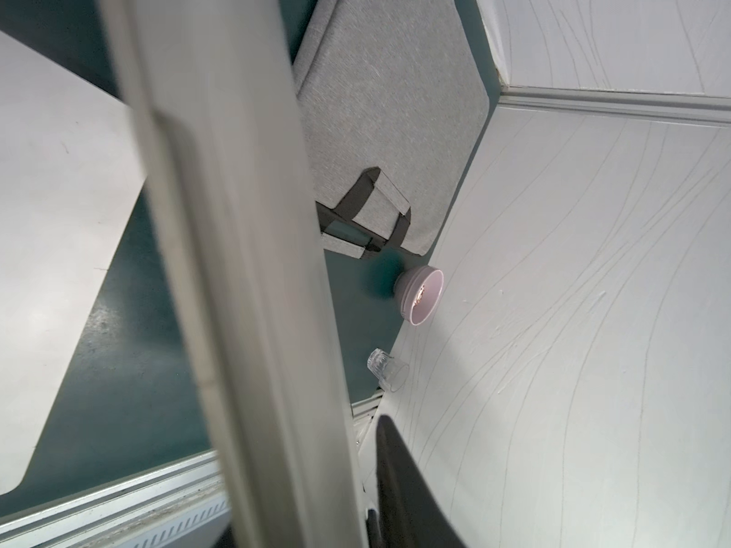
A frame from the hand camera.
Compute the norm of the vector from the spot at pixel column 48, row 291 to the spot at pixel column 675, row 111. In centimetres, please. Just the number.
88.5
i need the depth for the spot at pixel column 571, row 336
In centimetres, please. Just the number.
62.3
I want to know how far the spot at pixel column 48, row 291 is from the camera. In centimetres, please. Just the number.
19.8
Tell me the distance from the camera to the spot at pixel column 80, row 439. In centimetres, please. Just the number.
26.1
